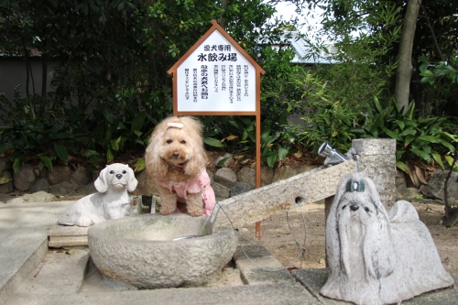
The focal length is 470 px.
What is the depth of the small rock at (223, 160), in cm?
748.0
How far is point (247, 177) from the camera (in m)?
7.36
